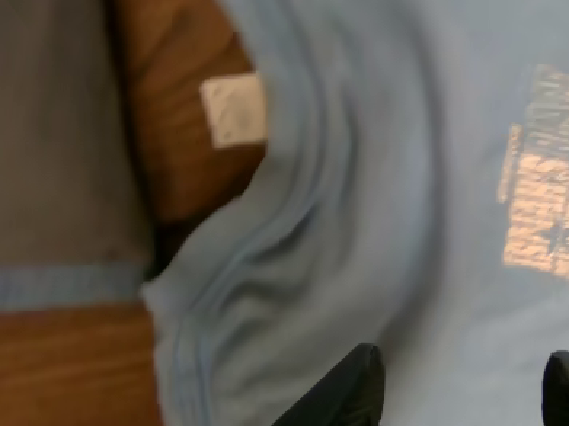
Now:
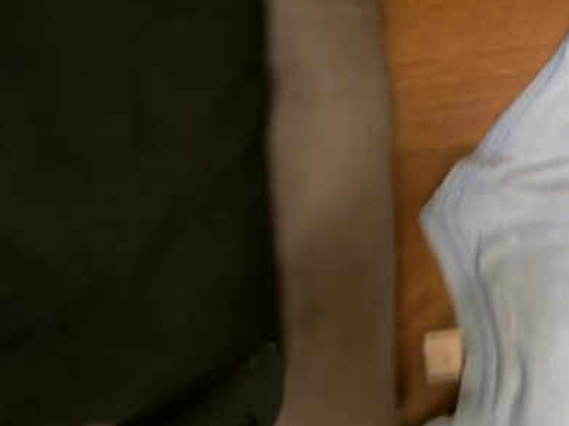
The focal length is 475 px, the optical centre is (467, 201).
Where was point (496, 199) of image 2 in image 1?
out of view
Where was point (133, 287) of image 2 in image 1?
out of view
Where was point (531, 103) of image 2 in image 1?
out of view
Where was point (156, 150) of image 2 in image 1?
out of view
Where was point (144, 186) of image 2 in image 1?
out of view
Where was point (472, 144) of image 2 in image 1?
out of view
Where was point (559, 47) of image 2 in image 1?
out of view
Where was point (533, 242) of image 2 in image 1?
out of view
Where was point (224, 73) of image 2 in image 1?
out of view
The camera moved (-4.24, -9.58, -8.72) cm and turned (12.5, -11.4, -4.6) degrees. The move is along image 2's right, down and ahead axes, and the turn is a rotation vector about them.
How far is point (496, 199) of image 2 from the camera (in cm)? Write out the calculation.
Same point in image 1: out of view, so can't triangulate
Depth ≈ 29.9 cm
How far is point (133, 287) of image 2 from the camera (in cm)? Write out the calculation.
Same point in image 1: out of view, so can't triangulate
Depth ≈ 20.7 cm
